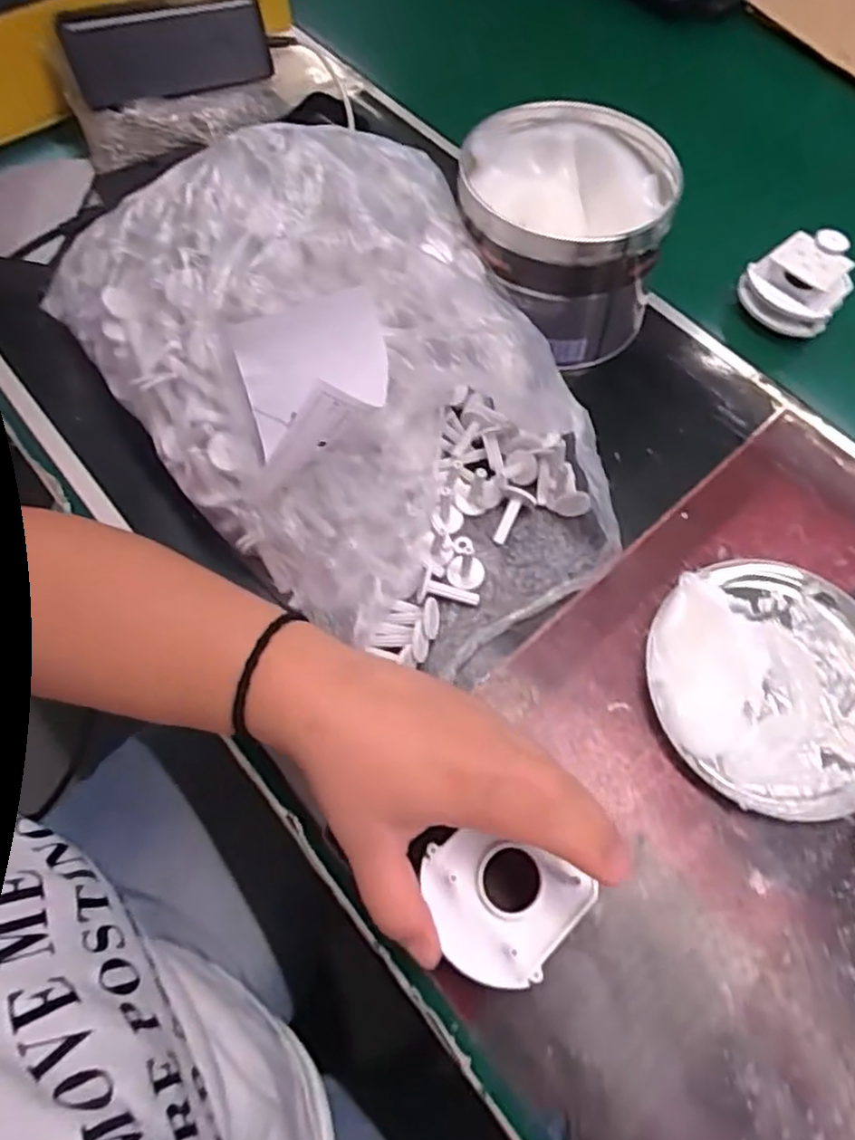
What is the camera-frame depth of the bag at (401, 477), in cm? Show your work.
Opposite edges: (184, 158), (528, 619)
Real size parallel to the image plane ≈ 30.4 cm
Size in the image = √((528 − 184)² + (619 − 158)²) = 575 px
Focal length ≈ 700 px
Distance = focal length × real size / size in the image = 700 × 30.4 / 575 = 37.0 cm
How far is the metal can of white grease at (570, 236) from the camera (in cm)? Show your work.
Opposite edges: (568, 101), (568, 373)
Real size parallel to the image plane ≈ 17.2 cm
Size in the image = 373 − 101 = 272 px
Distance = focal length × real size / size in the image = 700 × 17.2 / 272 = 44.3 cm
